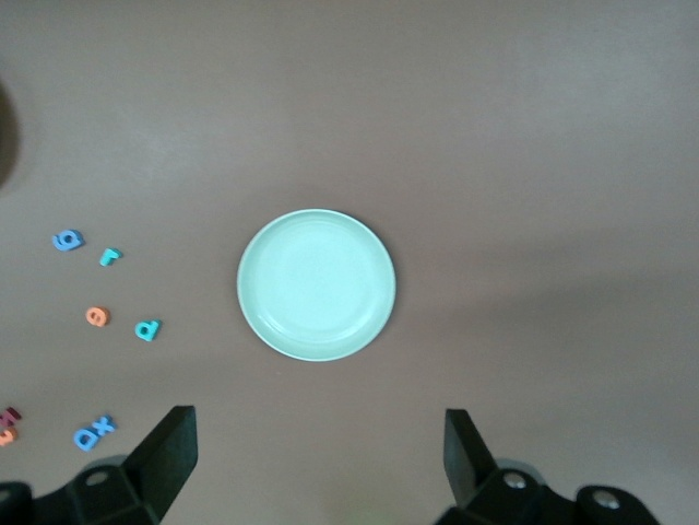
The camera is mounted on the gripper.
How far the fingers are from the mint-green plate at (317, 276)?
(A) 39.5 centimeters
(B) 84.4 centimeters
A
